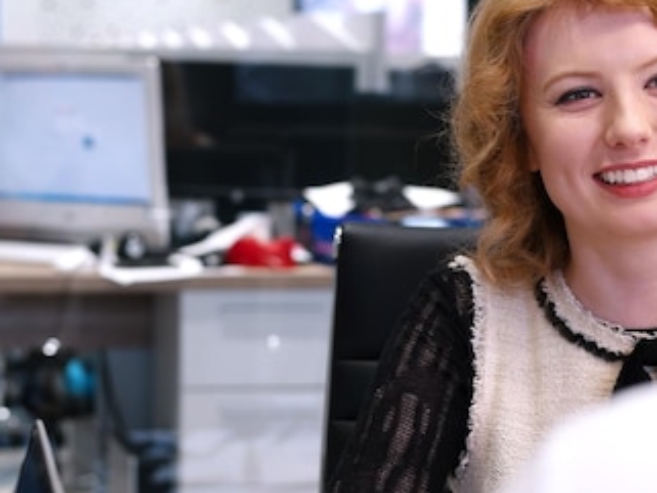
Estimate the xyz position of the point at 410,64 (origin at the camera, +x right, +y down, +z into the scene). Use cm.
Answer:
(20, -45, 443)

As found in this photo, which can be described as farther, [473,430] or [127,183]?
[127,183]

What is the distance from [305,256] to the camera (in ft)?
14.3

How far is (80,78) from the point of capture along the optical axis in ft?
14.0

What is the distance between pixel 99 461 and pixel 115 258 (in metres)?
0.50

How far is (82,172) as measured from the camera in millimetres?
4355

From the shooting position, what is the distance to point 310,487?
4385 millimetres

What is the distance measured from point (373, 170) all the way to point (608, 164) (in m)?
2.63

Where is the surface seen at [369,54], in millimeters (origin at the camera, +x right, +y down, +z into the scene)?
(100, -470, 4415)

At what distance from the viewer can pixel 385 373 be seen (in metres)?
1.82

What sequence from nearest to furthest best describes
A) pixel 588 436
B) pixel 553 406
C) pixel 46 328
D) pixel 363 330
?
pixel 588 436, pixel 553 406, pixel 363 330, pixel 46 328

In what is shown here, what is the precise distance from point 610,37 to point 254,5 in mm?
2543

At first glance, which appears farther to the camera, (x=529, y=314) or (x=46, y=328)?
(x=46, y=328)

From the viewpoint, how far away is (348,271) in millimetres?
2109

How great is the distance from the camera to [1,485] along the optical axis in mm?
4277

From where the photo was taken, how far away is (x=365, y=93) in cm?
444

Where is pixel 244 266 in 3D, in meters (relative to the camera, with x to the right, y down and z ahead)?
(-0.20, 0.05, 4.25)

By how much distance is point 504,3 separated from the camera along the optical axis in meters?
1.87

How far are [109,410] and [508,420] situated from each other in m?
2.65

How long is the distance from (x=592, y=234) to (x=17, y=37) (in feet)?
8.53

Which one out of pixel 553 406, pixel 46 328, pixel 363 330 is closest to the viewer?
pixel 553 406

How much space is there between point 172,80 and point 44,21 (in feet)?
1.12

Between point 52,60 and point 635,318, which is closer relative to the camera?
point 635,318
